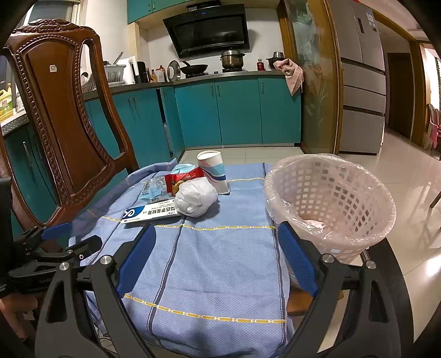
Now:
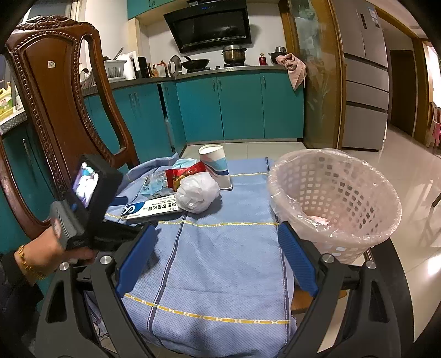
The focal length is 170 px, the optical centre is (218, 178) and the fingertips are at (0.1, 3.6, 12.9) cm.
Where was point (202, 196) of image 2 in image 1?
[200, 200]
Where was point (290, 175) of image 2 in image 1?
[286, 180]
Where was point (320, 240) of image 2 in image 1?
[315, 242]
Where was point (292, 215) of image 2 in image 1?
[287, 219]
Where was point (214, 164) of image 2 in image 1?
[211, 170]
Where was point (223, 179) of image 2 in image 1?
[220, 184]
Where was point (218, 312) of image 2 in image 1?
[216, 311]
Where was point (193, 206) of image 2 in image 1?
[192, 210]
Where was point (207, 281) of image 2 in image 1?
[206, 282]
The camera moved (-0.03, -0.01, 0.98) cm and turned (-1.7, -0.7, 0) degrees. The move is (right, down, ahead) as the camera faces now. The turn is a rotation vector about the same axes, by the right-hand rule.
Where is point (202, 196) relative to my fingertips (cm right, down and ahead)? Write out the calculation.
Same point in image 1: (200, 200)
Lens distortion: small
With the camera's turn undone = (200, 200) rotated by (1.7, 0.7, 0) degrees = (202, 195)
Parallax in y = 195 - 196 = -1 px, too small to triangulate
Depth ≈ 28.6 cm
Right of the camera = (x - centre x) × depth / focal length = (202 - 218) × 28.6 / 170 = -2.7 cm
Down from the camera = (y - centre y) × depth / focal length = (196 - 178) × 28.6 / 170 = 3.0 cm
Offset = (right, down, depth) - fingertips = (-2.7, 3.0, 28.6) - (0.1, 3.6, 12.9) = (-2.8, -0.6, 15.7) cm
Between the fingers? no
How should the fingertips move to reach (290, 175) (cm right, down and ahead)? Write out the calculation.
Same point in image 1: (286, 180)
Lens distortion: small
With the camera's turn undone = (286, 180) rotated by (1.7, 0.7, 0) degrees = (288, 175)
Parallax in x = 288 - 290 = -2 px, too small to triangulate
Depth ≈ 34.3 cm
Right of the camera ≈ 15.5 cm
Down from the camera ≈ -0.8 cm
Offset = (right, down, depth) - fingertips = (15.5, -0.8, 34.3) - (0.1, 3.6, 12.9) = (15.4, -4.4, 21.4) cm
Between the fingers? no
